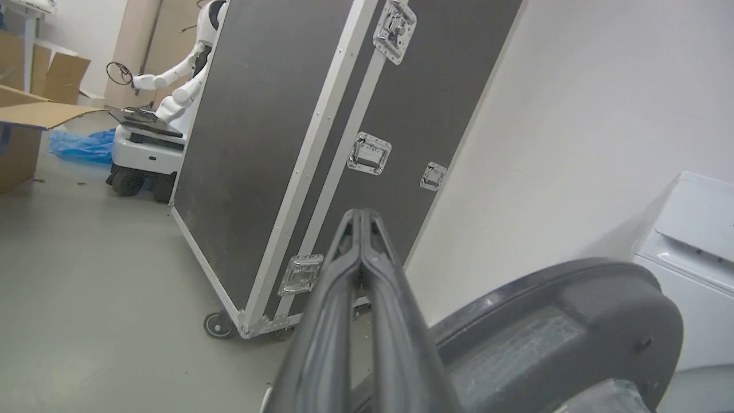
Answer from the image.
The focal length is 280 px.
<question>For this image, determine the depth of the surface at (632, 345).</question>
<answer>0.20 m.</answer>
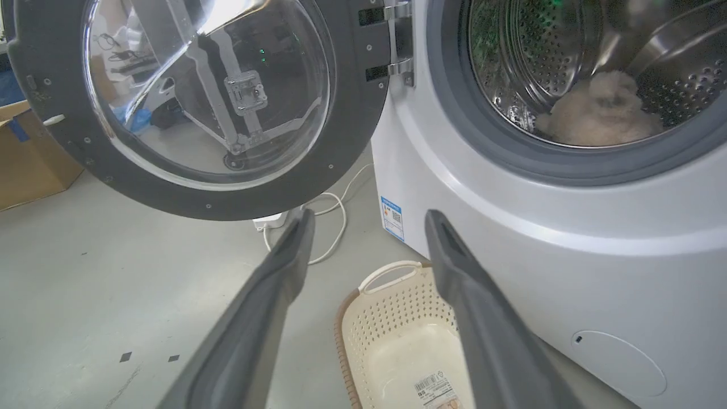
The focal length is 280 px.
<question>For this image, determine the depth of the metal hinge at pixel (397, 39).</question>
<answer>0.41 m.</answer>
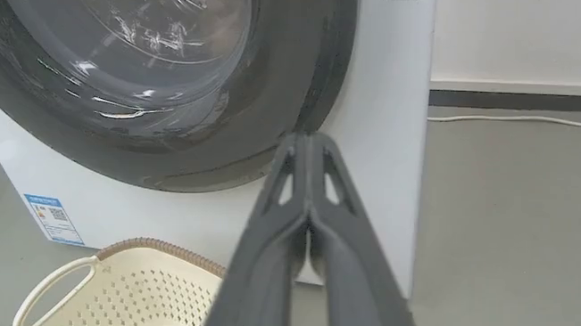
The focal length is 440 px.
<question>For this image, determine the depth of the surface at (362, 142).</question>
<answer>0.46 m.</answer>
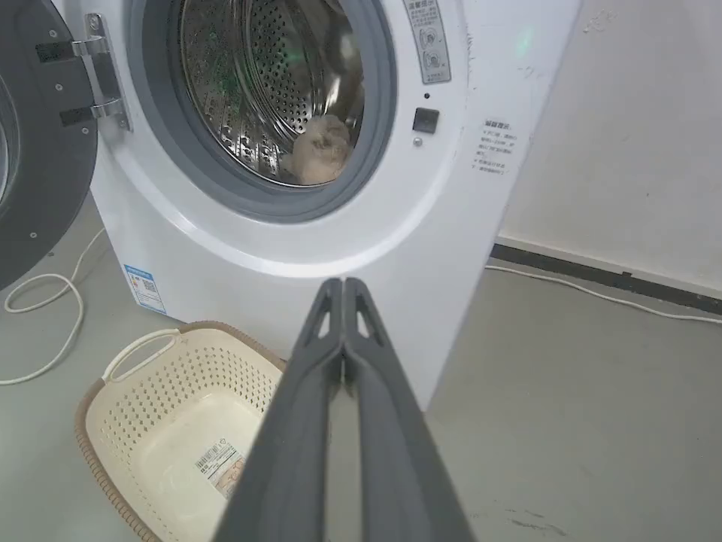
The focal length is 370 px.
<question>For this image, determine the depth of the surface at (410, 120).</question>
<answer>0.37 m.</answer>
